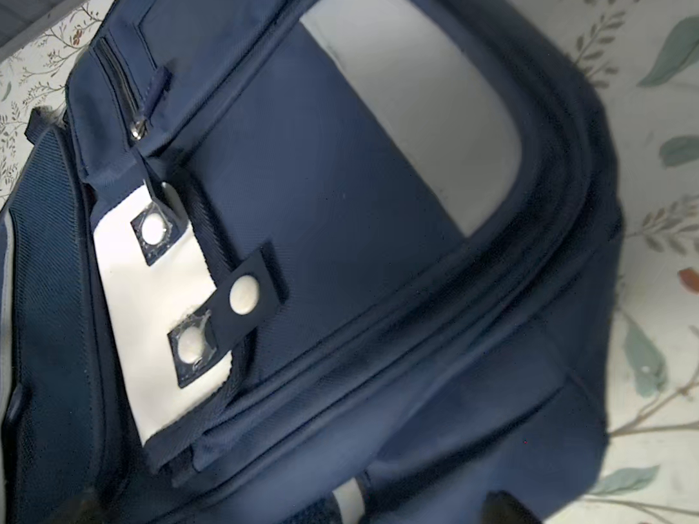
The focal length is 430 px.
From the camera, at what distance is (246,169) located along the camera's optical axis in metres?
0.185

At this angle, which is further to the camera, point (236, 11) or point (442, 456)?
point (236, 11)

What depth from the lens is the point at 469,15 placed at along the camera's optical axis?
0.515ft

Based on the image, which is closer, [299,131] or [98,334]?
[299,131]

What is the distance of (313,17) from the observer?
182 mm

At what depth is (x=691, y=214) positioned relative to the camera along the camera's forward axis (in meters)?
0.188

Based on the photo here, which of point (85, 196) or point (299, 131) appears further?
point (85, 196)

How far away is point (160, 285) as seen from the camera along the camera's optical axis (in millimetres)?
187

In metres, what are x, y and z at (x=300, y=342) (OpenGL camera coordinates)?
(-0.018, -0.026, -0.150)

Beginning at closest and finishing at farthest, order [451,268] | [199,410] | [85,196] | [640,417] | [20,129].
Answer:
[451,268] < [199,410] < [640,417] < [85,196] < [20,129]

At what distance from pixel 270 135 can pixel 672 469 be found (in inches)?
7.85

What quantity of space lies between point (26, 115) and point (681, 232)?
23.64 inches

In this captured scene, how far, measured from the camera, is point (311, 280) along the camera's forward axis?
0.155 meters

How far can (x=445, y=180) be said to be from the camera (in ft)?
0.468

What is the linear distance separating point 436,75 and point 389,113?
1.9 centimetres

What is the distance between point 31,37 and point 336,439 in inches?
23.69

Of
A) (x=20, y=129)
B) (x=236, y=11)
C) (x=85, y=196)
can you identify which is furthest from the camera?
(x=20, y=129)

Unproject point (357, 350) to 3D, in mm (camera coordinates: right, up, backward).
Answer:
(2, -27, -140)

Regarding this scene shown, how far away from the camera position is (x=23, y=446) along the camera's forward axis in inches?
9.22

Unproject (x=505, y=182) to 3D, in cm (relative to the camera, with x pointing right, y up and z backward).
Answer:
(4.5, 2.2, -13.6)

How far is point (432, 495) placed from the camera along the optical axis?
142mm

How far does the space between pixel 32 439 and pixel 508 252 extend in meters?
0.269

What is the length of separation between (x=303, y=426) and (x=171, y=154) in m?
0.144
